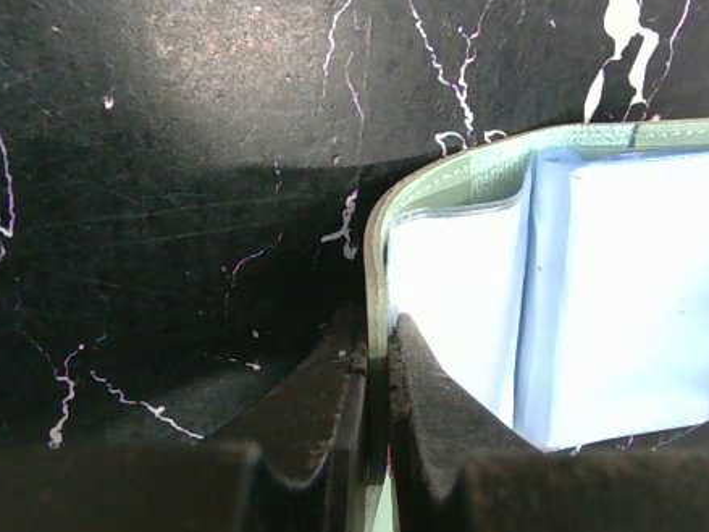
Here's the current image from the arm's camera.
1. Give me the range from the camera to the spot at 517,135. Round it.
Its depth is about 16 centimeters.
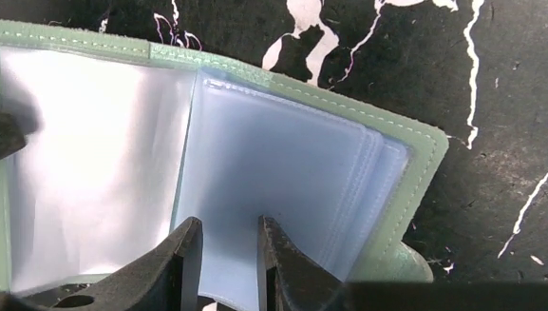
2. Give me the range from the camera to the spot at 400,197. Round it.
Its depth is about 14 centimeters.
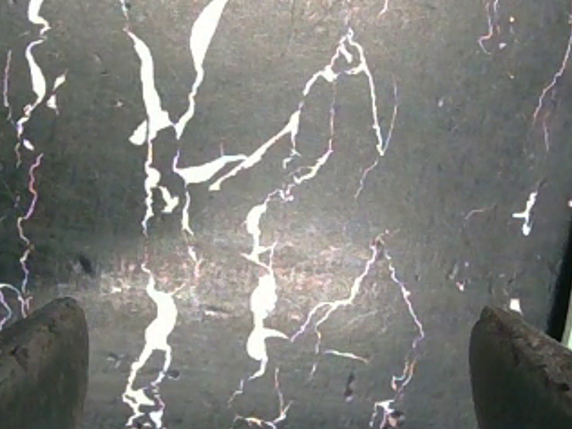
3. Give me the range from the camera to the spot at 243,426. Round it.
Its depth is about 26 centimeters.
